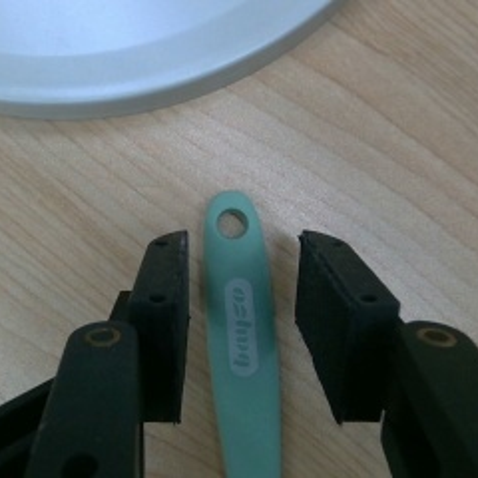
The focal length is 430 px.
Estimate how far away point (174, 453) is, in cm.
11.8
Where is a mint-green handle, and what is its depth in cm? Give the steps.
Pixel: (239, 301)
Opposite edges: (207, 339), (273, 332)
Span in the image = sqrt((273 - 207)**2 + (339 - 332)**2) = 66 px
Actual span ~ 1.7 cm
Distance from the camera = focal length * actual span / span in the image = 430 * 1.7 / 66 = 11.1 cm
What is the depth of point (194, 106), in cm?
11.9
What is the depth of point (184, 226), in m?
0.119
